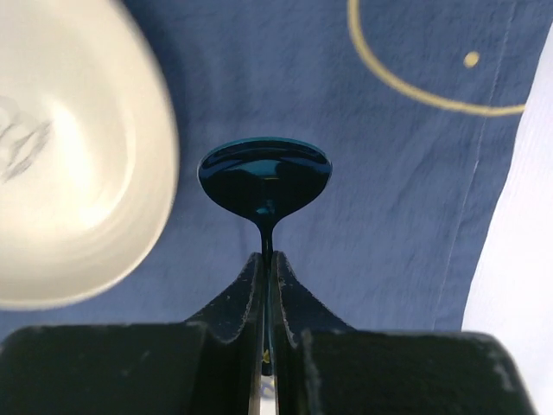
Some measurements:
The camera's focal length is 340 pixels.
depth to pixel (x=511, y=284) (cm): 24.1
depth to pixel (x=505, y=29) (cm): 16.6
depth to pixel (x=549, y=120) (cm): 18.9
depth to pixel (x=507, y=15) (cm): 16.4
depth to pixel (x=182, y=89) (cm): 17.3
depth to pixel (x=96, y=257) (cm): 19.6
